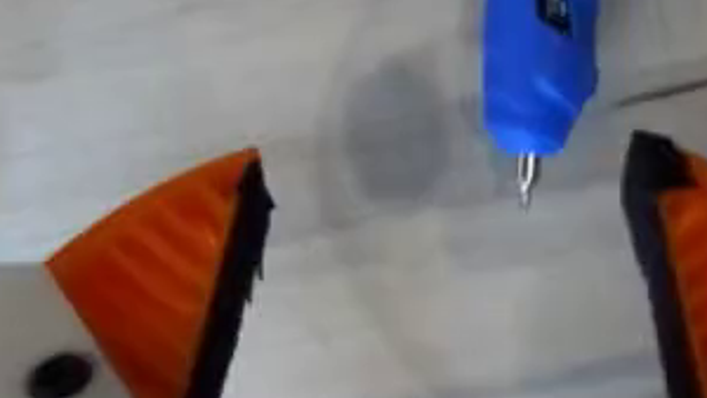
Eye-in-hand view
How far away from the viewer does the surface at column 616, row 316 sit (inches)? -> 15.9 inches
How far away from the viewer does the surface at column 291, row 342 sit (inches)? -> 16.6 inches
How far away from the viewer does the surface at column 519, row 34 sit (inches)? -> 14.1 inches
